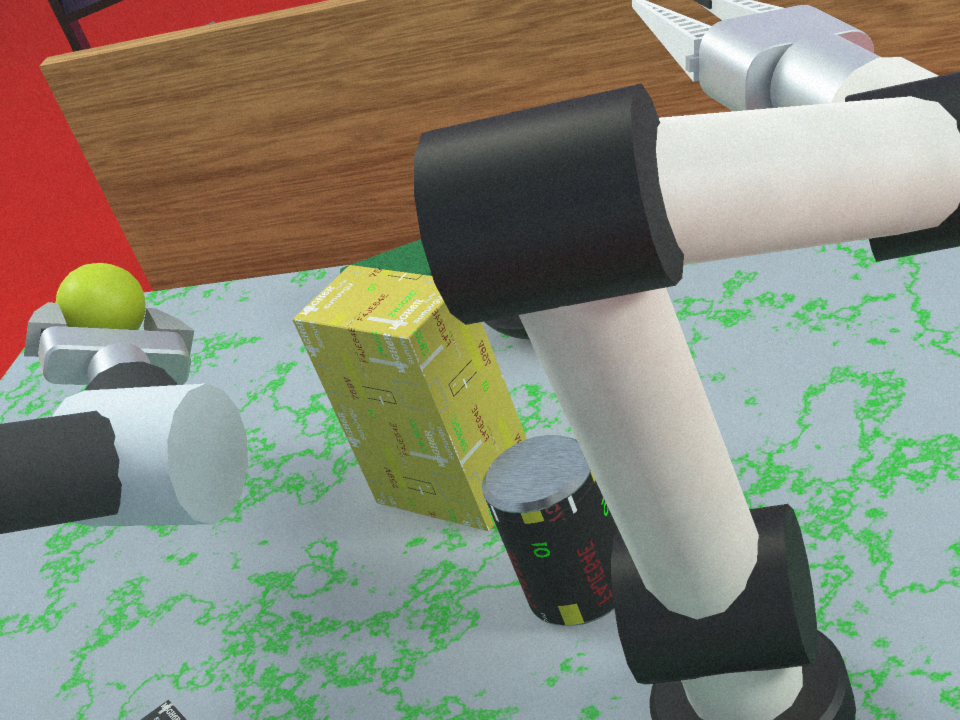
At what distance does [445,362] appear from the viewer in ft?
3.90

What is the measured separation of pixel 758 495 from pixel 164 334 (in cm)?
47.3

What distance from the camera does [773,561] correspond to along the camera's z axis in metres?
0.92

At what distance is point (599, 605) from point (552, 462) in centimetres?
10.2

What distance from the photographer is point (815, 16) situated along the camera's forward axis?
102.8 centimetres

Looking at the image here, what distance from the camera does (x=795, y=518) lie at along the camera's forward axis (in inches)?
38.43

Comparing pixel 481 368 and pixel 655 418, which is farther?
pixel 481 368

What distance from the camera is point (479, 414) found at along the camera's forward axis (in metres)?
1.22

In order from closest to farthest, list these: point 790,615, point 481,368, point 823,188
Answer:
point 823,188
point 790,615
point 481,368

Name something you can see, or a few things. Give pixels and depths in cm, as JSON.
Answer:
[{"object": "can", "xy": [554, 528], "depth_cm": 109.0}]

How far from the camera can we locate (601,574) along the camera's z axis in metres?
1.12

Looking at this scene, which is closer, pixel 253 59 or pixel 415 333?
pixel 415 333

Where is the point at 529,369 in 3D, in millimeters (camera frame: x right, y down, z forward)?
(40, 8, 1401)

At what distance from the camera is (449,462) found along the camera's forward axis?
48.11 inches

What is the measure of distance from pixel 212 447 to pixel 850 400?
0.45 m

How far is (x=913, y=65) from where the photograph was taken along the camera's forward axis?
3.040 ft

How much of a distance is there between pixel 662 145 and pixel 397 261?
79.7 centimetres

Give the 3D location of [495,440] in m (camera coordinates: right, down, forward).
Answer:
(0.011, 0.058, 1.242)
